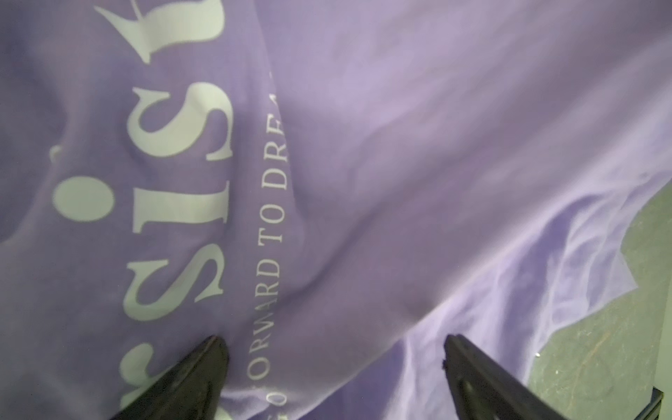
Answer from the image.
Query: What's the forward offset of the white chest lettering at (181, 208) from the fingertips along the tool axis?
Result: About 1.2 cm.
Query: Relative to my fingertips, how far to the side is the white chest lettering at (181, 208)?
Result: Just about 5.4 cm to the left.
